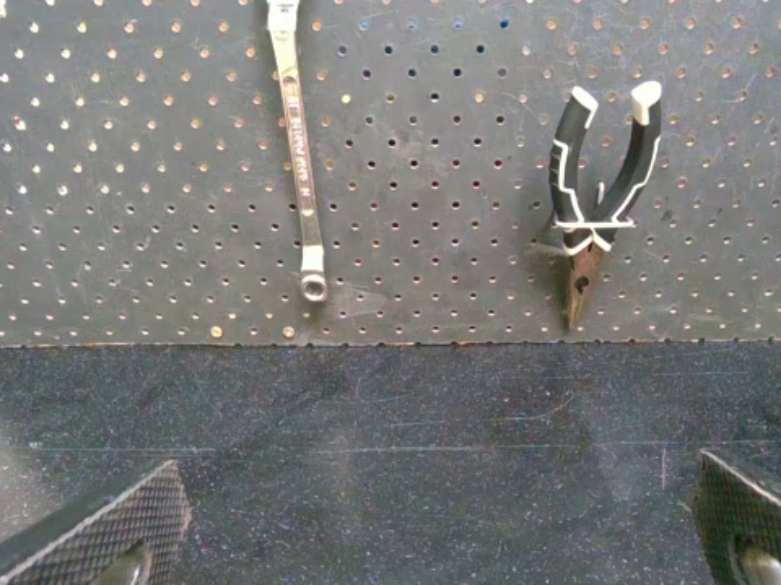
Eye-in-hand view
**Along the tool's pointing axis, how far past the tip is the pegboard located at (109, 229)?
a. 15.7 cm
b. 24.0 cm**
b. 24.0 cm

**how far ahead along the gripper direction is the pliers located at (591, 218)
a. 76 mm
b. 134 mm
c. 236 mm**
c. 236 mm

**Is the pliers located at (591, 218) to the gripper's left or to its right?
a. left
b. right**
b. right

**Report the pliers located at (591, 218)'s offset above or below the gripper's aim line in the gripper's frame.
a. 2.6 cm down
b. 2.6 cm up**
a. 2.6 cm down

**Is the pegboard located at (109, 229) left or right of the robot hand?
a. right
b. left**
b. left

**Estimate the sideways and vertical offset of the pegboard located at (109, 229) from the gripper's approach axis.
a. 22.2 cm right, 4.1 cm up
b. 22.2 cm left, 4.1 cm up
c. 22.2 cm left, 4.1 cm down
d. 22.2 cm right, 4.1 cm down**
c. 22.2 cm left, 4.1 cm down

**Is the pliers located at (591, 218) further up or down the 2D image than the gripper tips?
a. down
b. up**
b. up

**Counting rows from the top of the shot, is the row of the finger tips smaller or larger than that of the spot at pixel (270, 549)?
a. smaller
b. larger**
a. smaller

